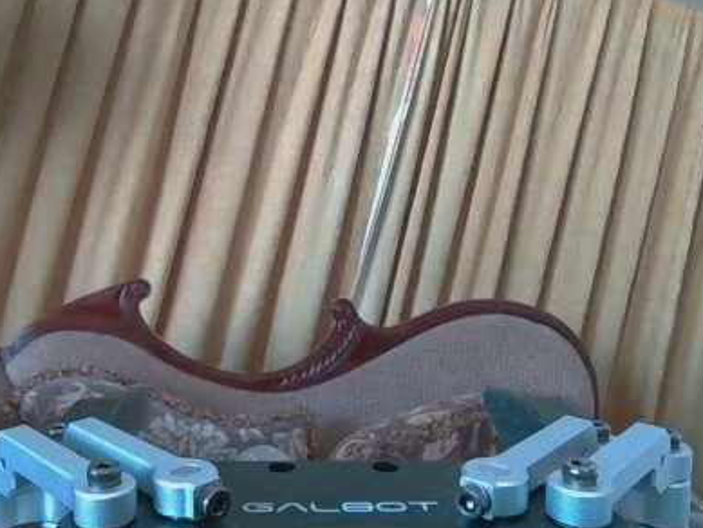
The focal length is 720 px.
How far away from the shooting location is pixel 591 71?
2.76 m

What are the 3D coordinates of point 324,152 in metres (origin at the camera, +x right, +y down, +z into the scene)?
(-0.098, -0.391, 2.498)

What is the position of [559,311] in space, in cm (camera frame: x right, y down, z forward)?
(76.3, 17.5, 273.3)

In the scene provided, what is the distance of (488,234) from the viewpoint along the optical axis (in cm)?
267.9

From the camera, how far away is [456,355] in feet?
6.62

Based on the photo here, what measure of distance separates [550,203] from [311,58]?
40.93 inches

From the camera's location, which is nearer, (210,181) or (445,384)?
(445,384)

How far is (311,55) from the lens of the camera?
8.105 feet

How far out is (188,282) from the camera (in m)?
2.41

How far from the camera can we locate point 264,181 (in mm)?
2452

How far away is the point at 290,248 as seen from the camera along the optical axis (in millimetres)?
2506

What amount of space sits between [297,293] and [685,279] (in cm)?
151.9

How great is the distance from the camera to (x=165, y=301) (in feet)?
7.86

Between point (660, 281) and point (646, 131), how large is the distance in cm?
57.6

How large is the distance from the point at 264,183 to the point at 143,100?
50.1 cm

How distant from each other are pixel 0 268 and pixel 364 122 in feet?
4.41

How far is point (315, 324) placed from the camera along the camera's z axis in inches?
97.57

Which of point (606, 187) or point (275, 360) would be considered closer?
point (275, 360)

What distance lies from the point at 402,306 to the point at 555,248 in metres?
0.64

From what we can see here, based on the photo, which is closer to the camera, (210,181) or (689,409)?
(210,181)

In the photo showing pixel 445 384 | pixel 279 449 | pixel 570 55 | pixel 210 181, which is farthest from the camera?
pixel 570 55

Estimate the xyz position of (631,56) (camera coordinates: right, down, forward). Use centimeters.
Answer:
(106.4, -79.3, 279.7)

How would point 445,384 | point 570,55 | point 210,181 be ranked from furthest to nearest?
1. point 570,55
2. point 210,181
3. point 445,384
